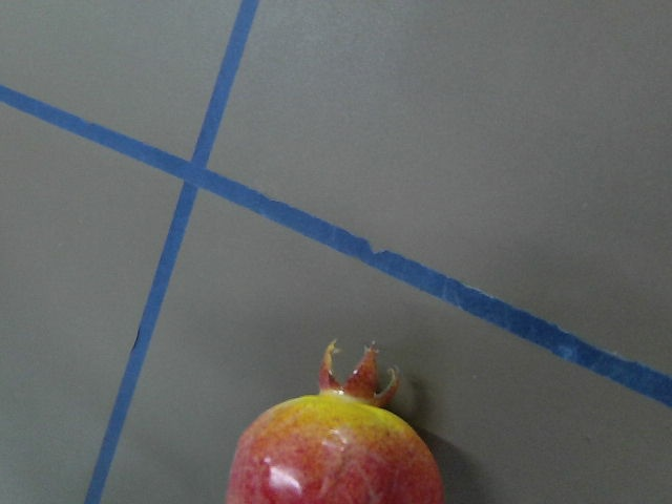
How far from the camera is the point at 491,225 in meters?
0.19

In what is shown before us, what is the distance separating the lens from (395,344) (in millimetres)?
203

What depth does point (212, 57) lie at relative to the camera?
0.24 metres

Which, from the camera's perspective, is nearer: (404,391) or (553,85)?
(553,85)

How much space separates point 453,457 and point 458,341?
0.05 m

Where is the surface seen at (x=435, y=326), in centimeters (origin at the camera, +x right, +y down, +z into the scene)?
(4.0, 3.1, 19.6)

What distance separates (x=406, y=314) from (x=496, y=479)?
0.07 m

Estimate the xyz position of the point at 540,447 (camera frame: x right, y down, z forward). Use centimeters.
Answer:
(7.6, 7.4, 18.1)

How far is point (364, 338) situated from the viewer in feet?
0.68

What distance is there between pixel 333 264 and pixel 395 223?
0.109 ft

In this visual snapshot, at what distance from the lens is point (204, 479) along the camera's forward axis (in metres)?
0.24

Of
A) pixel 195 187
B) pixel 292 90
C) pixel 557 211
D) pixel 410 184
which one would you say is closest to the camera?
pixel 557 211

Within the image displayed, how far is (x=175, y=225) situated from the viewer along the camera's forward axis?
0.25 meters

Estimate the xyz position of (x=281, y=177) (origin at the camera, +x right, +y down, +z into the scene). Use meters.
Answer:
(-0.025, -0.033, 0.224)

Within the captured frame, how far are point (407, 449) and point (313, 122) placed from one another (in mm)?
140

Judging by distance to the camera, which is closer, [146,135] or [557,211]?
[557,211]

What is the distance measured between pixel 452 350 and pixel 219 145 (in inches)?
5.69

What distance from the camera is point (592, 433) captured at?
17.4cm

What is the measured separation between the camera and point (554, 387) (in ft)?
0.59

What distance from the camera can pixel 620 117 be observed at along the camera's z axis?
0.557 feet

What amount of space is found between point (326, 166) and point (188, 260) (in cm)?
8.8

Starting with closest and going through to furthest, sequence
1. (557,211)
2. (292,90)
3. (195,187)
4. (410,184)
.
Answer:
(557,211), (410,184), (292,90), (195,187)
